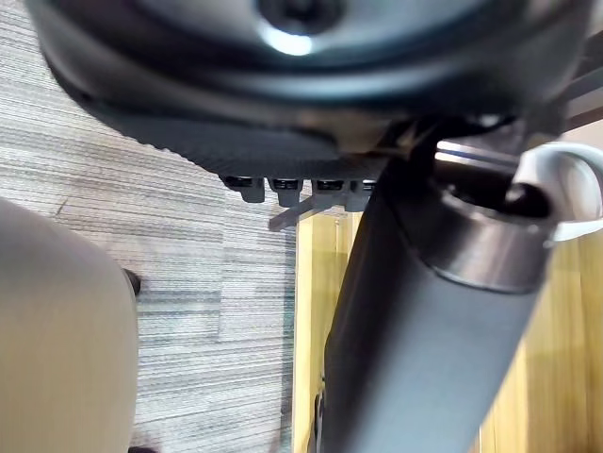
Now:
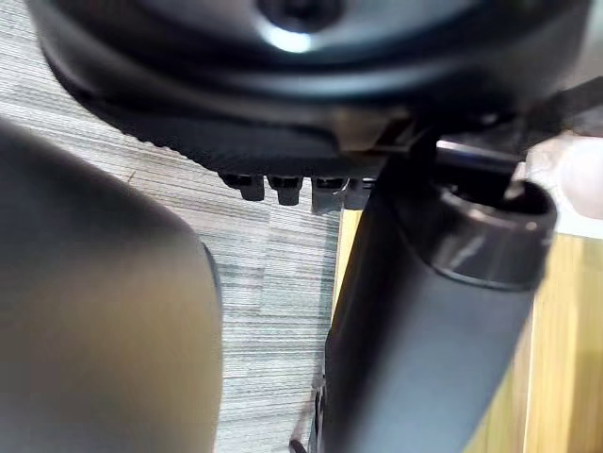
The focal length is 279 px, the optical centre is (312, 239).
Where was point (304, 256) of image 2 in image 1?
[264, 274]
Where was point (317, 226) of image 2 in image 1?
[276, 243]
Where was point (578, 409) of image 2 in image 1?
[534, 416]
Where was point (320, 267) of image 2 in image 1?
[282, 284]
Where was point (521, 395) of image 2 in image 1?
hidden
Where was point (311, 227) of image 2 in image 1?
[269, 244]
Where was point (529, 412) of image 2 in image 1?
[482, 427]
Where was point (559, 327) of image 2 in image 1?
hidden
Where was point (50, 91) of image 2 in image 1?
out of view
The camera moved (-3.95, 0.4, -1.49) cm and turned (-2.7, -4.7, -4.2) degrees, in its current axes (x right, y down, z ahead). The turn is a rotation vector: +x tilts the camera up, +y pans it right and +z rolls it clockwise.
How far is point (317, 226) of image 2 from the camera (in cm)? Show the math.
In image 1: (276, 243)
Lens distortion: small
With the camera's turn undone = (276, 243) rotated by (2.7, 4.7, 4.2) degrees = (299, 228)
Parallax in x = 299 - 317 = -18 px
Pixels from centre = 299 - 312 = -13 px
Depth = (focal length * move right - pixels from centre * move ahead) / parallax = (279 * (-3.95) - (-13) * (-1.49)) / (-18) = (-1102.05 - 19.37) / (-18) = -1121.42 / (-18) = 62.3 cm
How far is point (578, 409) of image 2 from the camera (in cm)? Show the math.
In image 1: (534, 416)
Lens distortion: too large to triangulate
Depth by eye ~ 24.9 cm
